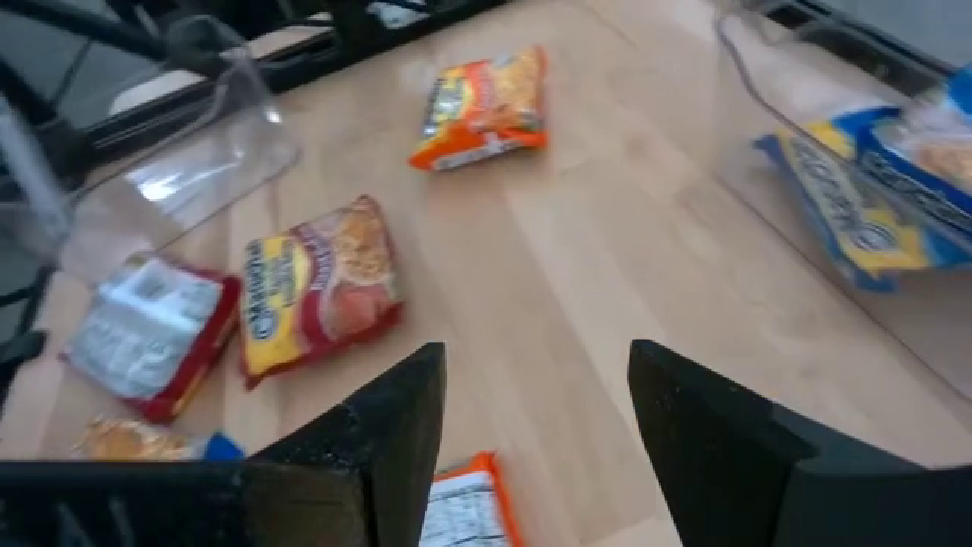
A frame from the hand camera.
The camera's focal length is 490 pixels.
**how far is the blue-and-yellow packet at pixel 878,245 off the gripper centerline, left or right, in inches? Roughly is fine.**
Right: 8 in.

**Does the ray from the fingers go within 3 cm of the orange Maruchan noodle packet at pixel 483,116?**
No.

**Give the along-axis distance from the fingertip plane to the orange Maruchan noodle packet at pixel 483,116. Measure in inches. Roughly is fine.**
Approximately 12 in.

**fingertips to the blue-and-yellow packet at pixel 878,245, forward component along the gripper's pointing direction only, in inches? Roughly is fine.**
Approximately 6 in.

